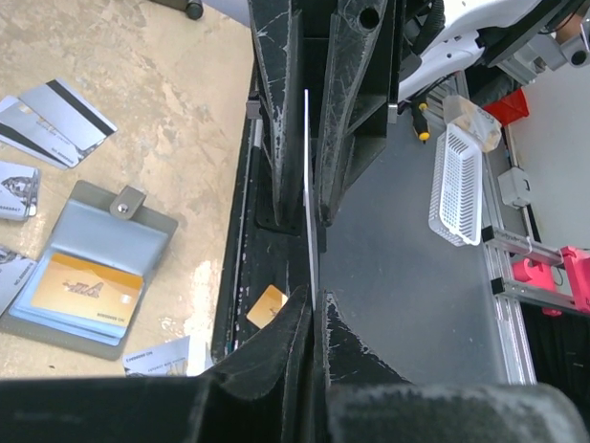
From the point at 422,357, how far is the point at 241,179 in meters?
0.377

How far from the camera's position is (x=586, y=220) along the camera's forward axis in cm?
217.0

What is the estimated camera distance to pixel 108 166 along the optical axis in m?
0.496

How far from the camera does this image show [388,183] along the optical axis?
0.731 meters

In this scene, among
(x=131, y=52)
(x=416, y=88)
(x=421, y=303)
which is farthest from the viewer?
(x=421, y=303)

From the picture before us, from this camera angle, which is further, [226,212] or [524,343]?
[524,343]

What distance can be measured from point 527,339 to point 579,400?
0.259 m

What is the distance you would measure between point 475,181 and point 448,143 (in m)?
0.102

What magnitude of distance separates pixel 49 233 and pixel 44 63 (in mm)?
213

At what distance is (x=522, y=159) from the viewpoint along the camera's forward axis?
2628mm

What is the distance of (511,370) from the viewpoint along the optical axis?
0.697 m

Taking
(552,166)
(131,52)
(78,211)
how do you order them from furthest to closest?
(552,166) → (131,52) → (78,211)

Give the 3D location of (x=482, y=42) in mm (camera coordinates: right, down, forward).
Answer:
(217, -207, 455)

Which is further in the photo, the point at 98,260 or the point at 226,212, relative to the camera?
the point at 226,212

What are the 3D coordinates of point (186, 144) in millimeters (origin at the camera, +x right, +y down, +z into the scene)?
(-141, -101, 562)

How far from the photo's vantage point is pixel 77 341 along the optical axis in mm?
409

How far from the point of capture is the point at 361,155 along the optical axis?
0.625 ft

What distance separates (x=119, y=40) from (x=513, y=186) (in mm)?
2535

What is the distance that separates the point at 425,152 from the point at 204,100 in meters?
0.457

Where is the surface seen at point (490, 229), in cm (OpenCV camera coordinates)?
(40.1, 1.5, 80.5)

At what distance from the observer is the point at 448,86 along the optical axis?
3.206ft

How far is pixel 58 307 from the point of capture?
16.04 inches

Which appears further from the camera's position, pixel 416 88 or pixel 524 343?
pixel 524 343
